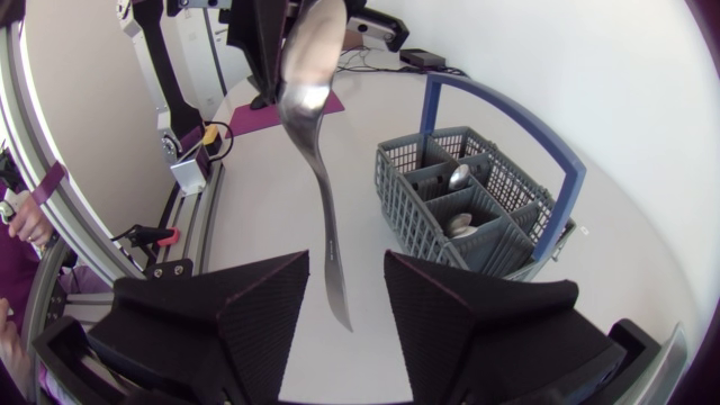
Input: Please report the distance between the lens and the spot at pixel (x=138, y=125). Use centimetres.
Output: The spot at pixel (x=138, y=125) lies at roughly 133.1 centimetres from the camera.
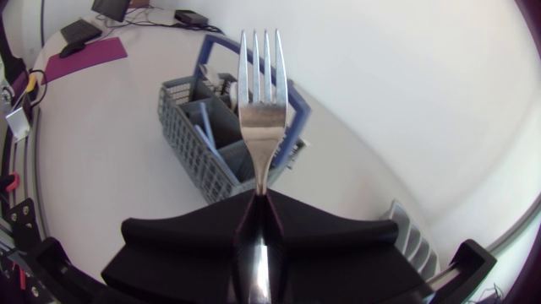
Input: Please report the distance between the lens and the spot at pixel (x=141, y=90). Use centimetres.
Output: The spot at pixel (x=141, y=90) lies at roughly 41.3 centimetres from the camera.
